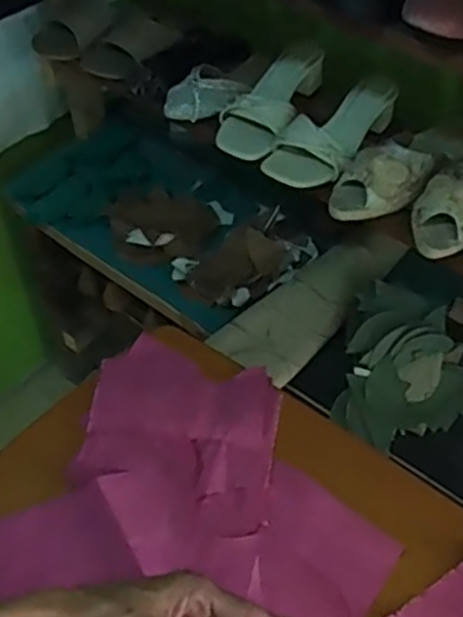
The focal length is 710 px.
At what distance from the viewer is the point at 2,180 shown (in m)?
1.31

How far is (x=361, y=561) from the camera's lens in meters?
0.74

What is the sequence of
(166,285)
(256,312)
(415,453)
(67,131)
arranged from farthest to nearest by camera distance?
(67,131) > (166,285) > (256,312) > (415,453)

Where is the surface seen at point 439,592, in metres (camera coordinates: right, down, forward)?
(0.211, 0.288, 0.727)

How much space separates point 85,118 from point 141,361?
0.61 meters

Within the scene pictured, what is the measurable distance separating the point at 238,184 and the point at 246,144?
0.30 m

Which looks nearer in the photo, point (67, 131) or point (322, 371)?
point (322, 371)

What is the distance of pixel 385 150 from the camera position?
857 millimetres

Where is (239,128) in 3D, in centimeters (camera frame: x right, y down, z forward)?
(1.1, -24.0, 94.7)

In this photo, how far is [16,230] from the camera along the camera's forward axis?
1.38 m

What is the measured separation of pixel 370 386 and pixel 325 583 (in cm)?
30.6

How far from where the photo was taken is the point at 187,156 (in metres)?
1.29

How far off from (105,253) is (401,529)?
0.63 meters

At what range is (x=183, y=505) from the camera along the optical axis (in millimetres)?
771

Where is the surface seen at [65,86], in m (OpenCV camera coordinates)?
(-0.289, -0.385, 1.230)

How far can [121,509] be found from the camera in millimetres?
760

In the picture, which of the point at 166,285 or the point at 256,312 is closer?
the point at 256,312

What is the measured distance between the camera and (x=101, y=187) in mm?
1263

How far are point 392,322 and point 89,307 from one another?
745 millimetres

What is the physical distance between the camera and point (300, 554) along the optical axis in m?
0.75

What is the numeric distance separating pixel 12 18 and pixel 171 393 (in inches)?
27.98

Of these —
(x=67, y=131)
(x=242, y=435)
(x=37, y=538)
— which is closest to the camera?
(x=37, y=538)

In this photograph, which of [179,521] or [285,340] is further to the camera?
[285,340]
